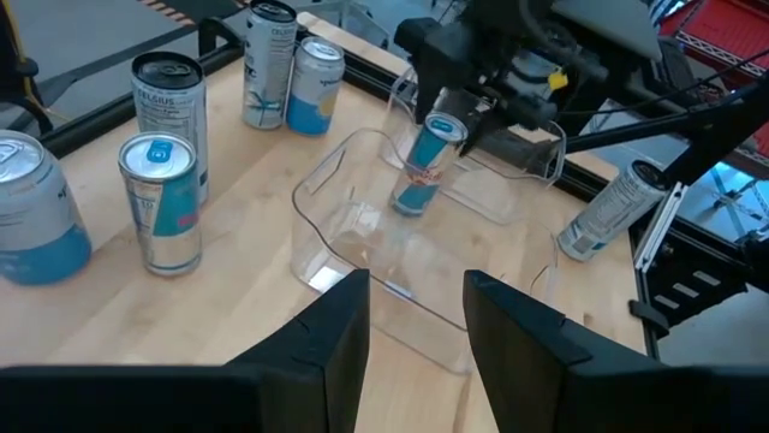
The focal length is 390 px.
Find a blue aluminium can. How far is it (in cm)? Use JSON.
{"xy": [441, 137], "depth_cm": 44.6}
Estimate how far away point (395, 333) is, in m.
0.410
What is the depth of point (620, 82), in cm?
111.7
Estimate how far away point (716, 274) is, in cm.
72.8
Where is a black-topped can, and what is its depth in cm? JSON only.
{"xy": [166, 82], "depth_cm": 31.6}
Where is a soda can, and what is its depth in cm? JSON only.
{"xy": [43, 236], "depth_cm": 29.3}
